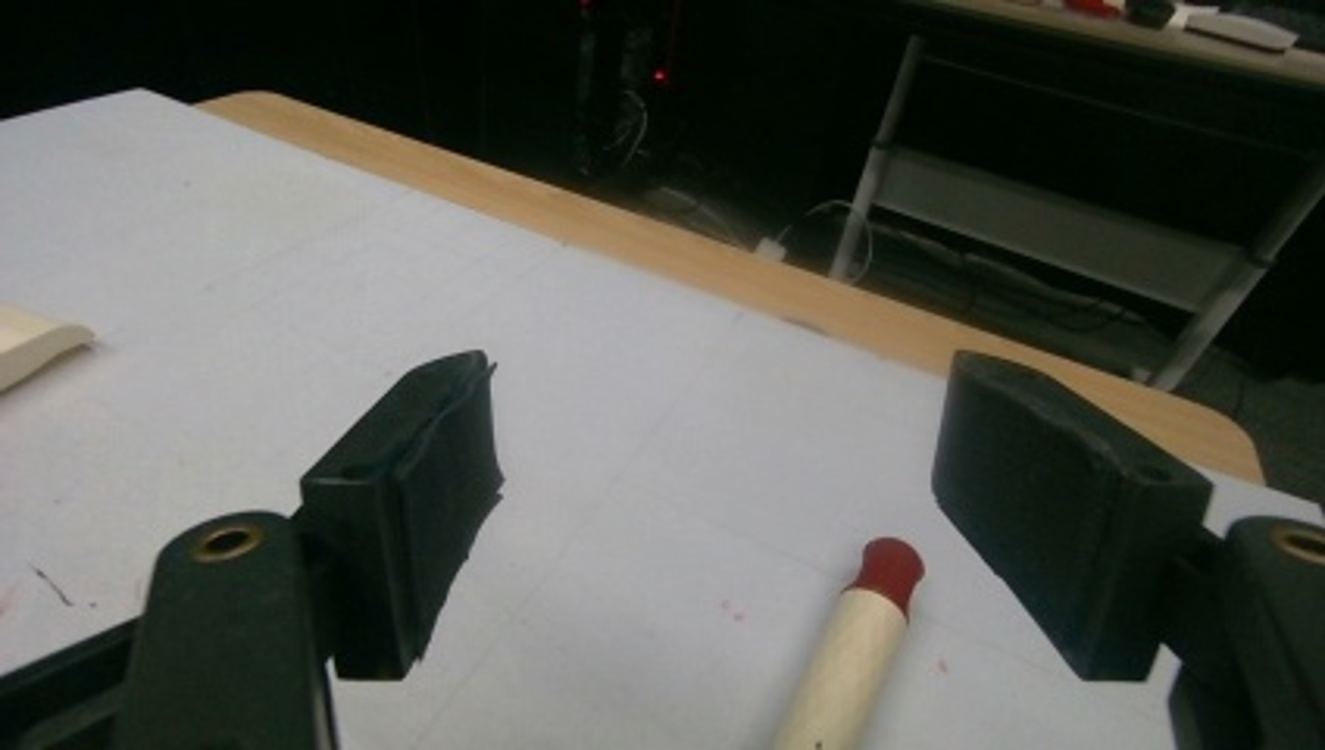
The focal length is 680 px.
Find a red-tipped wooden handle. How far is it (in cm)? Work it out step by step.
Position in the image: (860, 623)
Endpoints: (823, 638), (892, 667)
Apparent span = √((892 − 823)² + (667 − 638)²) = 75 px
Physical span ≈ 2.2 cm
Distance from the camera = focal length × physical span / apparent span = 680 × 2.2 / 75 = 19.9 cm
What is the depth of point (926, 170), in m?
1.491
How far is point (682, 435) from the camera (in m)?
0.303
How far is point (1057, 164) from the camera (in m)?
1.369
